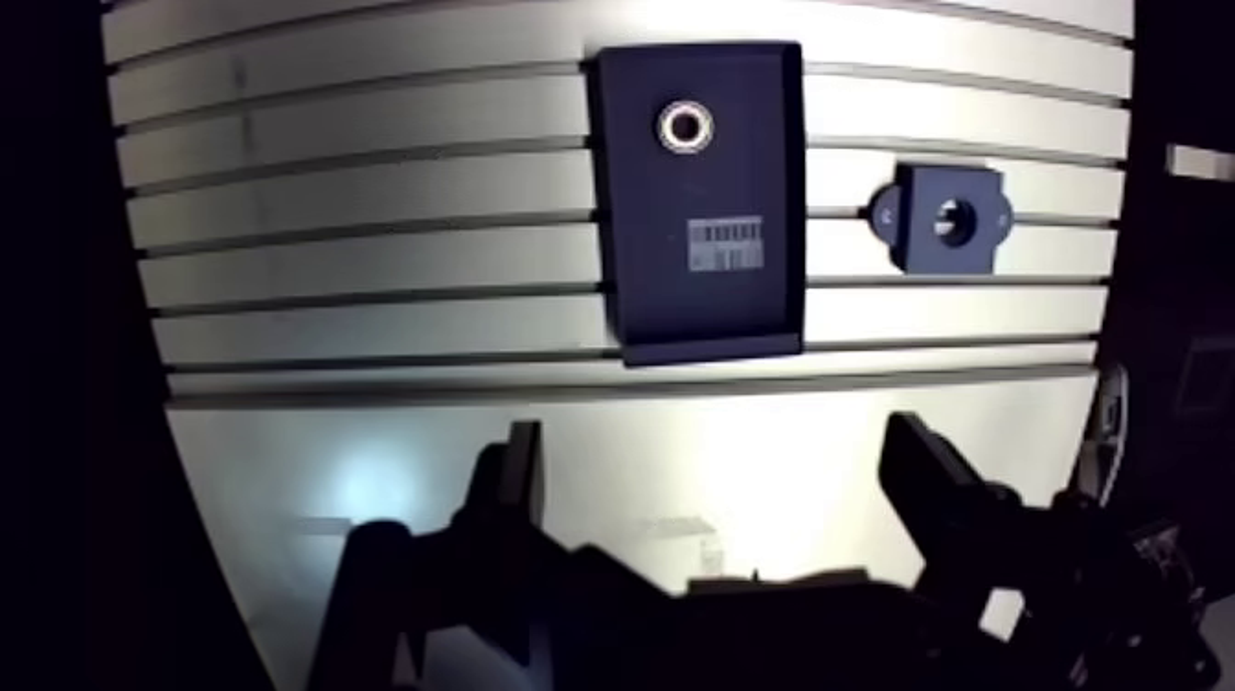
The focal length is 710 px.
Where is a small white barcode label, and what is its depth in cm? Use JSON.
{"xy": [726, 241], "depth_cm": 46.3}
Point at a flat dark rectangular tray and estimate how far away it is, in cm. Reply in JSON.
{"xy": [644, 239], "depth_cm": 46.4}
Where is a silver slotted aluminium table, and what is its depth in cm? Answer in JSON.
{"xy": [368, 294], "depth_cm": 49.1}
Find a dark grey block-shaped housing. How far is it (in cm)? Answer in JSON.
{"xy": [916, 245], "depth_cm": 44.3}
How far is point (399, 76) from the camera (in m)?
0.426
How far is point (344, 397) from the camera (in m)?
0.513
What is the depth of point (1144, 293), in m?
1.458
